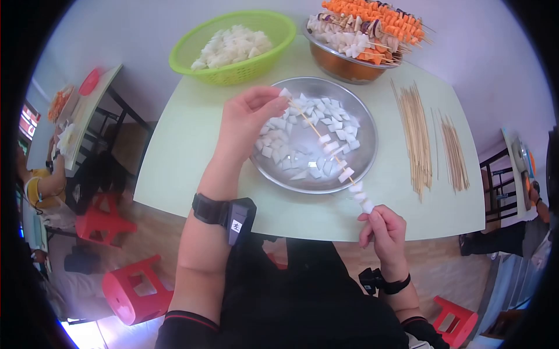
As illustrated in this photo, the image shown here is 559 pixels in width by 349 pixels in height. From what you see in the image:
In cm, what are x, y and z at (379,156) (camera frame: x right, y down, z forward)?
(19.1, -3.1, 34.4)

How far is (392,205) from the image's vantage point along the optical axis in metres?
0.31

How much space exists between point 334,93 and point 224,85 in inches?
9.49

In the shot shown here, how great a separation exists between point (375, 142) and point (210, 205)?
29.1cm

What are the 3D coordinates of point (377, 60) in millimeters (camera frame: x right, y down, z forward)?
(172, -217, 269)

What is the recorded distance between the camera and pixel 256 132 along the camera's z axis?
0.24m

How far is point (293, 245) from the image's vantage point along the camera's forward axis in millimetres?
525

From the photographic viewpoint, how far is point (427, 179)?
1.061 feet

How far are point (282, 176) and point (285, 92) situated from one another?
0.466 feet

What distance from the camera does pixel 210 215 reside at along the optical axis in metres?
0.23

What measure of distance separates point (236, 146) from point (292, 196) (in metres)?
0.13

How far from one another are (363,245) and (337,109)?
0.27 m

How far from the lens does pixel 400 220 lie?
9.01 inches

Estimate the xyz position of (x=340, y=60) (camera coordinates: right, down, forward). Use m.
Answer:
(0.115, -0.247, 0.331)

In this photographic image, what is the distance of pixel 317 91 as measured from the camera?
0.35 m

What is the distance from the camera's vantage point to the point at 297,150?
33.0cm

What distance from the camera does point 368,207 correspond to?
235mm

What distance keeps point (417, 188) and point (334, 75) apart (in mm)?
323
